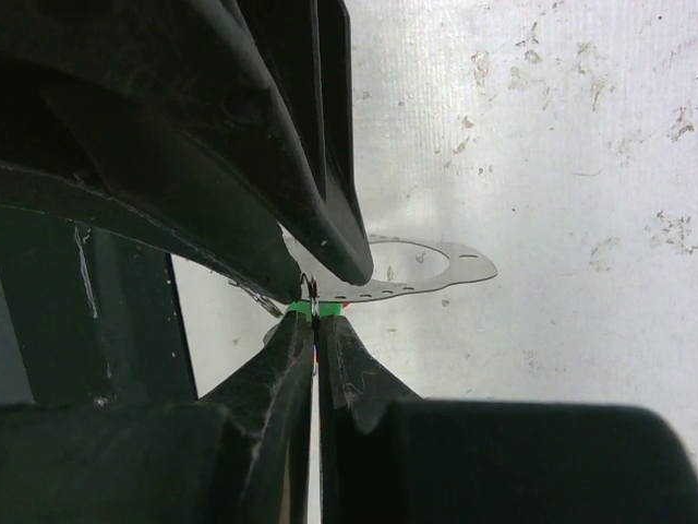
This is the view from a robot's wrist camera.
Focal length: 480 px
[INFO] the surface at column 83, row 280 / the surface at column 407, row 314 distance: 10 in
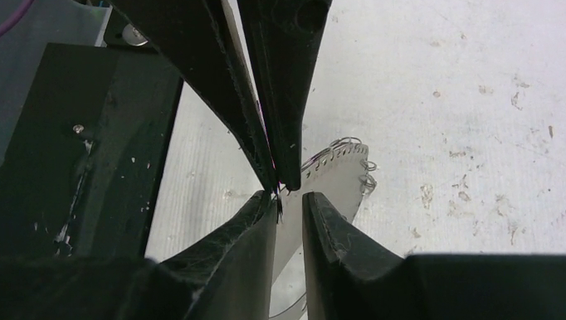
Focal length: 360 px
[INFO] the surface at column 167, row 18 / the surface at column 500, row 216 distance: 12 in
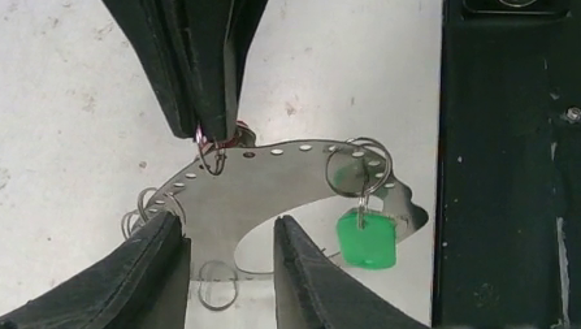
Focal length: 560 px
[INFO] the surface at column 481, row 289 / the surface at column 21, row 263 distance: 11 in
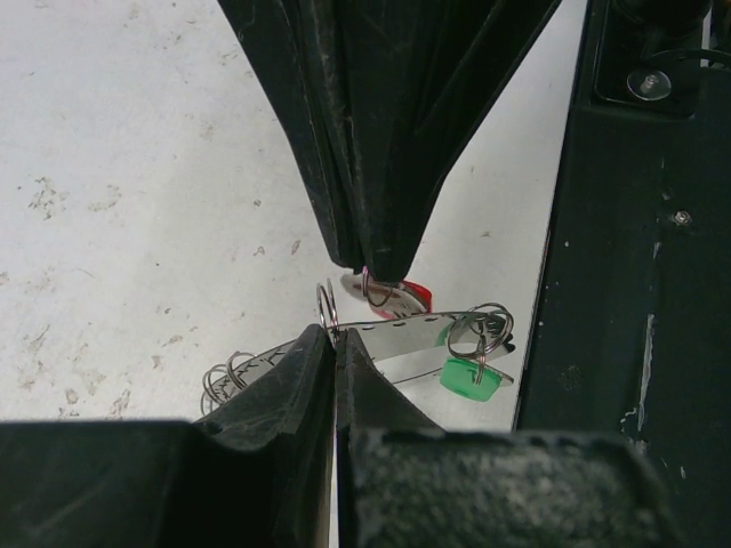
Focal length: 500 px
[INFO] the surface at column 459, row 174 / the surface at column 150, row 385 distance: 10 in
